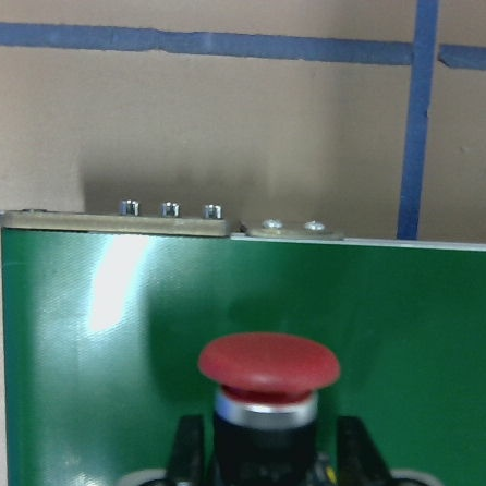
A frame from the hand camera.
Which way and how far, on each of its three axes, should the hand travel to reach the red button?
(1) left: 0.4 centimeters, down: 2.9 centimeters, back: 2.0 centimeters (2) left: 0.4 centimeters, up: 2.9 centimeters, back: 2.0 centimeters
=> 2
